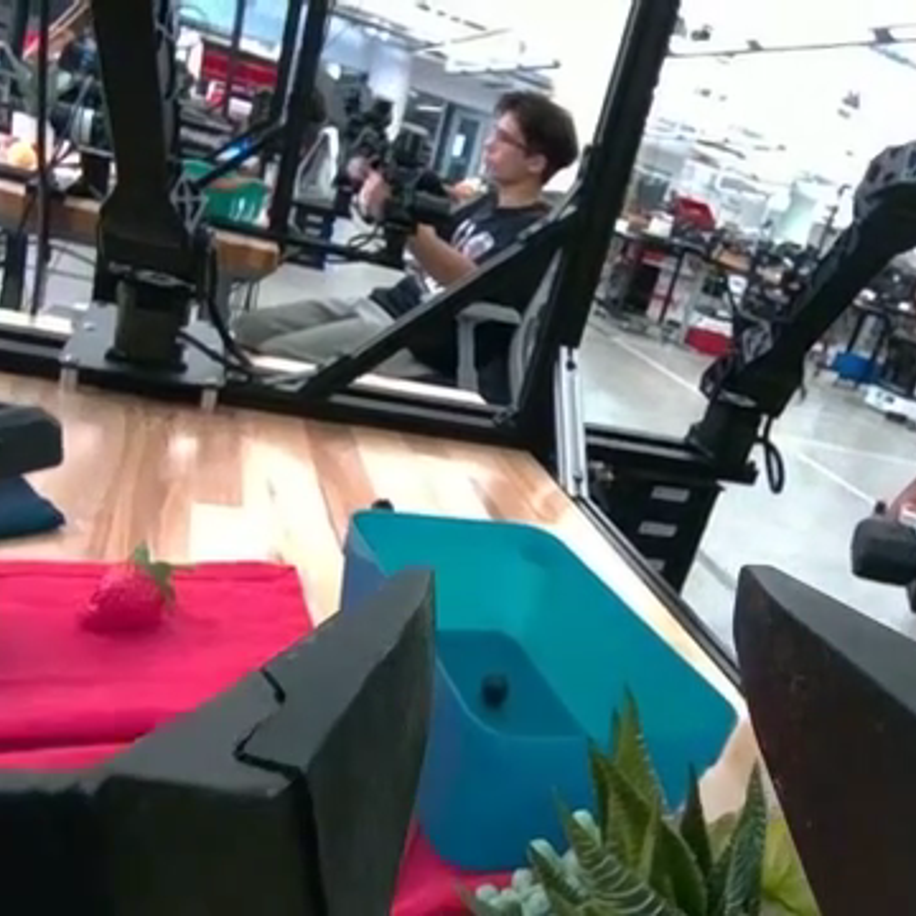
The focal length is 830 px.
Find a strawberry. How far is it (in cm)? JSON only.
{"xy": [133, 596], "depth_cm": 39.3}
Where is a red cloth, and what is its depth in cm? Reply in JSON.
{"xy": [44, 698], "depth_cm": 32.9}
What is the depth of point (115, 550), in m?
0.46
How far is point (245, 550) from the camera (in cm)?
50.4
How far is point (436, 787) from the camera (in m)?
0.31
